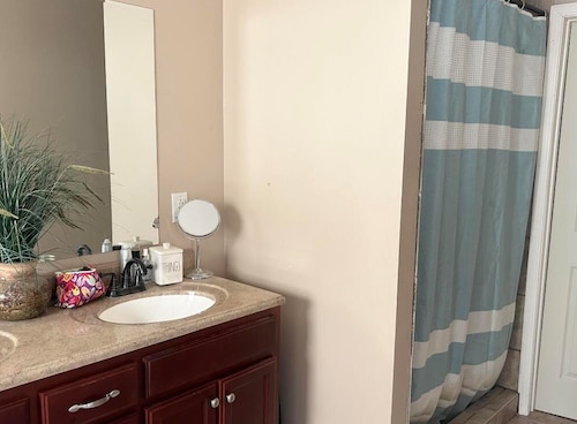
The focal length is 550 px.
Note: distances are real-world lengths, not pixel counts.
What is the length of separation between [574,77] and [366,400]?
6.10ft

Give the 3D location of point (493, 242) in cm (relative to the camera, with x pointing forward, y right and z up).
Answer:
(258, 96, -14)

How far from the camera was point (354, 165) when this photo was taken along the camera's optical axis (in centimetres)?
198

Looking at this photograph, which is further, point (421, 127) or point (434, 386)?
point (434, 386)

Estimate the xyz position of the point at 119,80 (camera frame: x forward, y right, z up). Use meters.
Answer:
(2.03, -0.63, 0.49)

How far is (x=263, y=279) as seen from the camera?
2.35m

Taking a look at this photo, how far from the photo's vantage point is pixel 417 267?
205 cm

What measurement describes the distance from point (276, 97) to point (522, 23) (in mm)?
1208

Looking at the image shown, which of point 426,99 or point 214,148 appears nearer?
point 426,99

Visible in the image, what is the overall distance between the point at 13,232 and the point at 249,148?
1.04 metres

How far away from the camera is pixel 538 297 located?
9.26 ft

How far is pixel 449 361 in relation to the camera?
2476 millimetres

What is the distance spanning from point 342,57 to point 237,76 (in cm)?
56

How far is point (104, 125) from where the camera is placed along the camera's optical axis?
79.4 inches

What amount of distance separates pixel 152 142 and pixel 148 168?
107 millimetres

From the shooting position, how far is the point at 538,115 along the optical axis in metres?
2.68

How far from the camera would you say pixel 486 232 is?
2542 mm

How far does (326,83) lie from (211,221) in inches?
27.9

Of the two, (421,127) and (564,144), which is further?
(564,144)

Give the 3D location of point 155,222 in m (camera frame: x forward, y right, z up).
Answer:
(2.19, -0.54, -0.04)

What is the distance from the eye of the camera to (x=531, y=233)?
2.81 meters
